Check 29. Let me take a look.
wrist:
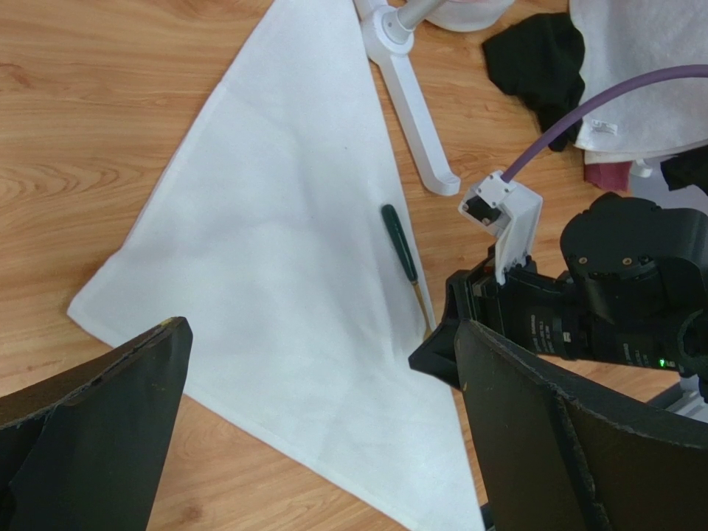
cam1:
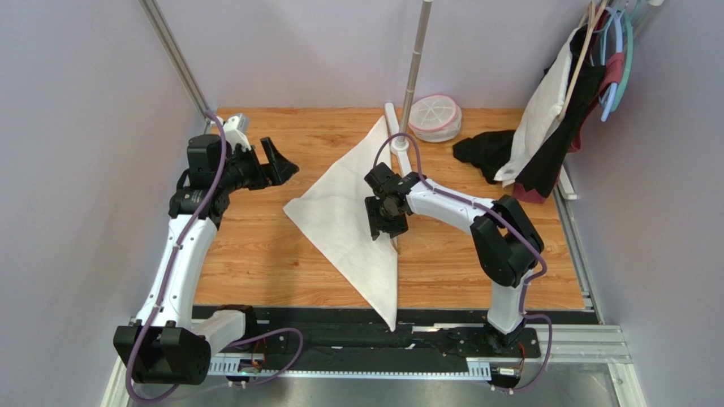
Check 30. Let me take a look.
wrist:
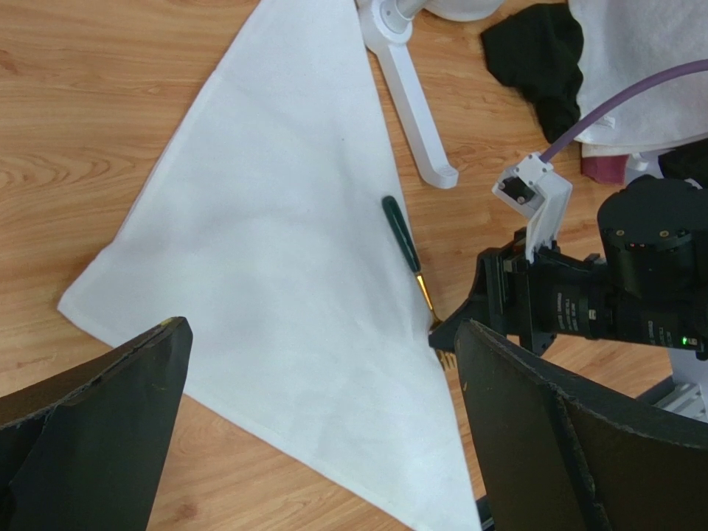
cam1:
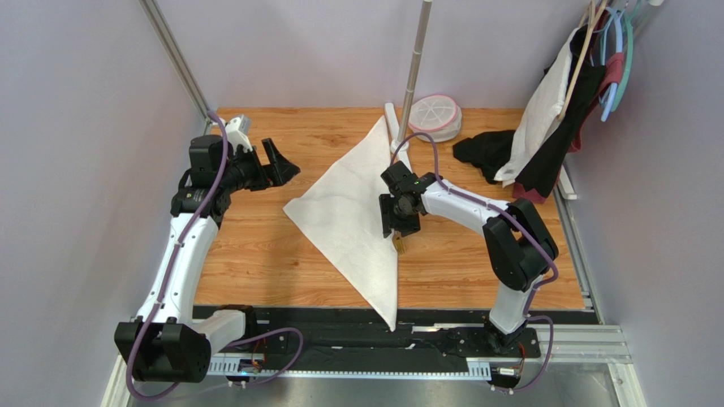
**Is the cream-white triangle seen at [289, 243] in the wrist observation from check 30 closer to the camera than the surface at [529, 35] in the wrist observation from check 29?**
yep

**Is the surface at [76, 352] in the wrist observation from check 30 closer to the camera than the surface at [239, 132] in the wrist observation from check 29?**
yep

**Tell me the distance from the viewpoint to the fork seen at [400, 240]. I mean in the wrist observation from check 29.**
approx. 49.9 cm

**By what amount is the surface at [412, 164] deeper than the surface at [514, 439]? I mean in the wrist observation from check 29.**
approx. 43.3 cm

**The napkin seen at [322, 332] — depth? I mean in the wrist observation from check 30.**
approx. 43.5 cm

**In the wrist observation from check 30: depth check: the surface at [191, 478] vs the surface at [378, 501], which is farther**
the surface at [378, 501]

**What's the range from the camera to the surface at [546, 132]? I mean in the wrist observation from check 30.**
approx. 67.5 cm

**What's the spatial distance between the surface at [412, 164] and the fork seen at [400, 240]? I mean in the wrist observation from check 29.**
approx. 9.8 cm

